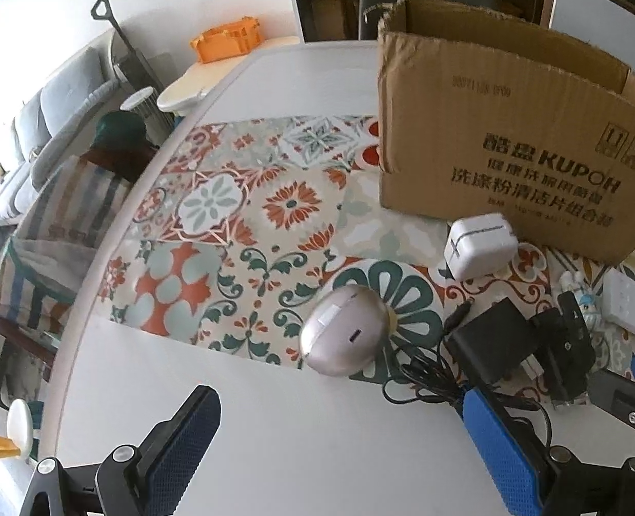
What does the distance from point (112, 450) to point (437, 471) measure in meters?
0.262

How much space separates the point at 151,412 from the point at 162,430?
17.1 cm

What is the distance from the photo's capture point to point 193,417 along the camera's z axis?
0.084m

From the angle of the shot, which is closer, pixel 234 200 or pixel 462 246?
pixel 462 246

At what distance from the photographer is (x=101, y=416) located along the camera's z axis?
0.676 feet

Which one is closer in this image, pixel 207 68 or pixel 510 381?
pixel 510 381

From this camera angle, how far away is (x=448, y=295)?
0.213 meters

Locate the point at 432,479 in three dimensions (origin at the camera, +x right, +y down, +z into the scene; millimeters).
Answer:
(70, 135, 149)

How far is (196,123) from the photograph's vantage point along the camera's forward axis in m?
0.413

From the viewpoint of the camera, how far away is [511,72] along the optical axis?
11.9cm

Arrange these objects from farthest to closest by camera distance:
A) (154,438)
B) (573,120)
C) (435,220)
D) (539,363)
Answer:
1. (435,220)
2. (539,363)
3. (573,120)
4. (154,438)

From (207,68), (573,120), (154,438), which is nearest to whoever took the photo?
(154,438)

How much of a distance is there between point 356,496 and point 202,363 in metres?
0.145

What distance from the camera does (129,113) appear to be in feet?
1.283

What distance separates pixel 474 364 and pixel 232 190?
0.268m

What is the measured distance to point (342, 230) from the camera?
25.8 centimetres

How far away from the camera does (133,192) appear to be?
0.347m

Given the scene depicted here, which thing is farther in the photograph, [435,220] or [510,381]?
[435,220]

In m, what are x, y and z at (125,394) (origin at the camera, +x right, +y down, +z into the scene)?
(-0.167, 0.109, 0.214)

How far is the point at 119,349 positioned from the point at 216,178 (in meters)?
0.201

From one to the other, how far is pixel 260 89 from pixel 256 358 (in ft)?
1.318

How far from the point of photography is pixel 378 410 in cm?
18.0

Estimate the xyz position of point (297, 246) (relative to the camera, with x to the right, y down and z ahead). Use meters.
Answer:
(-0.017, -0.009, 0.258)
